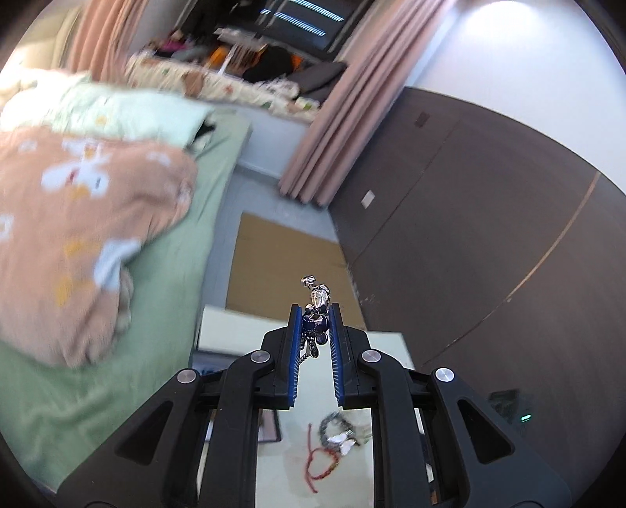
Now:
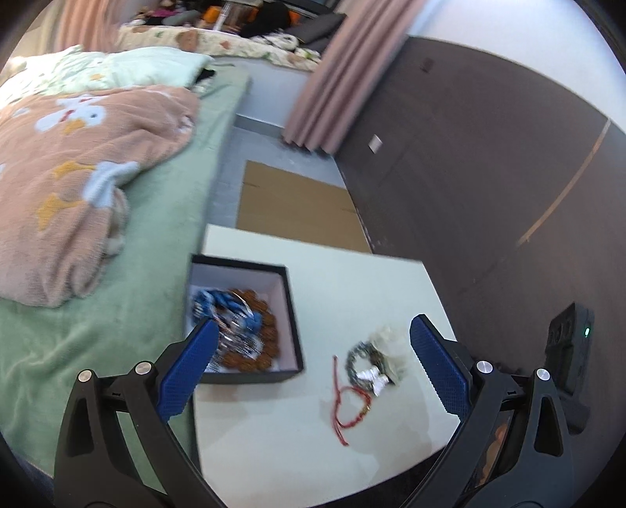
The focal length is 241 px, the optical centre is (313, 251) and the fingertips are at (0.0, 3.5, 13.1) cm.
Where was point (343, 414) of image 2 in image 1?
[314, 469]
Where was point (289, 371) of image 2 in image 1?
[269, 440]
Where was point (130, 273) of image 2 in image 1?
[138, 349]
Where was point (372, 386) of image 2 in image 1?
[340, 448]
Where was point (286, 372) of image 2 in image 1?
[268, 440]
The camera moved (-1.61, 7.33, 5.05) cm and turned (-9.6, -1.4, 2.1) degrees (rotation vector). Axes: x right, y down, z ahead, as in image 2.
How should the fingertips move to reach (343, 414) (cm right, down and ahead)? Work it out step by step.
Match in image 1: (314, 469)
Lens distortion: too large to triangulate
Depth by eye ≈ 22.9 cm
Right of the camera ≈ 3.4 cm
Down from the camera ≈ 18.8 cm
From the fingertips = (right, down, depth) - fingertips = (3.4, 18.8, 22.9) - (0.0, 3.5, 13.1) = (3.4, 15.3, 9.8) cm
If I closed now, would that point be between the fingertips? no
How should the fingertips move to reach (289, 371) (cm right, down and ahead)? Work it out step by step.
Match in image 1: (269, 440)
Lens distortion: too large to triangulate
Depth by eye ≈ 18.5 cm
Right of the camera ≈ -2.0 cm
Down from the camera ≈ 10.2 cm
From the fingertips = (right, down, depth) - fingertips = (-2.0, 10.2, 18.5) - (0.0, 3.5, 13.1) = (-2.0, 6.7, 5.4) cm
If I closed now, would that point be between the fingertips? no
